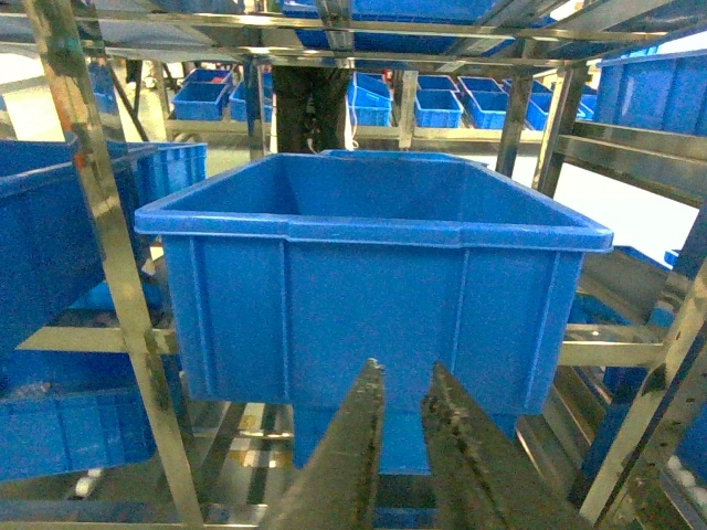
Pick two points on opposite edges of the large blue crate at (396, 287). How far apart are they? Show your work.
True size ≈ 30.4 cm
Edges: (170, 282), (573, 291)
Size in pixels = √((573 − 170)² + (291 − 282)²) = 403 px
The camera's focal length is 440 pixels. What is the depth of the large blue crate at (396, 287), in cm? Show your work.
Distance = focal length × true size ÷ size in pixels = 440 × 30.4 ÷ 403 = 33.2 cm
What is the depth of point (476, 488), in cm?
6.5
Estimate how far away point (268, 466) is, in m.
1.135
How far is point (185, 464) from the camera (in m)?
0.656
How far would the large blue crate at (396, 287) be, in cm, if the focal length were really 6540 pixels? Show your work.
Distance = focal length × true size ÷ size in pixels = 6540 × 30.4 ÷ 403 = 493.3 cm
